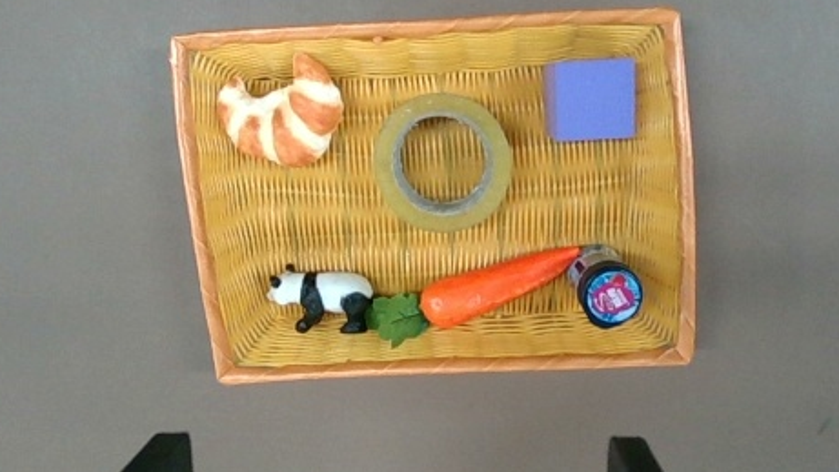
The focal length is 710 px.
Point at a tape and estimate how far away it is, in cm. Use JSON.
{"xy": [388, 163], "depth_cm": 56.6}
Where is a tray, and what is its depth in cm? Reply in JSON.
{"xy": [248, 246], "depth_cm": 61.4}
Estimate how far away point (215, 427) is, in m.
0.66
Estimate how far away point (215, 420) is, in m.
0.66
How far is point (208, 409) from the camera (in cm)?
65.5
